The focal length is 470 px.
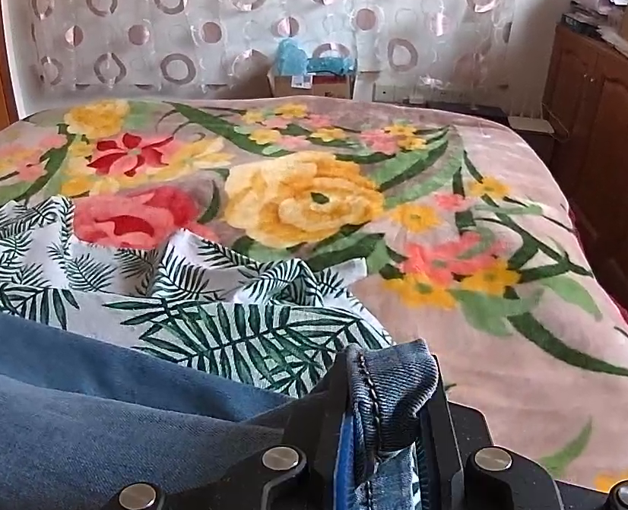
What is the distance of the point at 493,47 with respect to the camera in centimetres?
161.3

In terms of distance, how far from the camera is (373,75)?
1734 millimetres

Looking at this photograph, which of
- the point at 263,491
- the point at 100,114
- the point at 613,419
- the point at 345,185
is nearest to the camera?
the point at 263,491

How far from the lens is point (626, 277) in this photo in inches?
45.94

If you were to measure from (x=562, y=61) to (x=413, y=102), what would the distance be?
616 mm

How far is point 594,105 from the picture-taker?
1333mm

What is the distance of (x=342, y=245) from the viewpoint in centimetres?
74.2

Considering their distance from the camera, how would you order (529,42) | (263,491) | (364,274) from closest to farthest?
1. (263,491)
2. (364,274)
3. (529,42)

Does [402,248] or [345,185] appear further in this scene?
[345,185]

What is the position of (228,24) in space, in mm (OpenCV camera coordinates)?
(-358, -889, 1672)

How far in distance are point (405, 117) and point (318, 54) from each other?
0.748 m

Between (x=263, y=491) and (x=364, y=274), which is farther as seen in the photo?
(x=364, y=274)

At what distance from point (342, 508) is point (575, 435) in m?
0.491

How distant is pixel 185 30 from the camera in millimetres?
1685

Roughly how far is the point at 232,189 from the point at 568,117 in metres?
1.312

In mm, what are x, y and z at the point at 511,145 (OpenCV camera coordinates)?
(476, -270, 1059)

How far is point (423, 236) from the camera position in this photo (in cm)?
75.8

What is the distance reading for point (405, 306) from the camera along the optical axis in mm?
625

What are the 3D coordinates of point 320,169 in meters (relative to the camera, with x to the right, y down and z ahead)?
(0.011, -0.168, 0.929)

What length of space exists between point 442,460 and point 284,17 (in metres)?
1.843

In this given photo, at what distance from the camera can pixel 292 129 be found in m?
1.071

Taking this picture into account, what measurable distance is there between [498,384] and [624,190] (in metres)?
1.035

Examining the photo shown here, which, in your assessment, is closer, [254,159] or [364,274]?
[364,274]
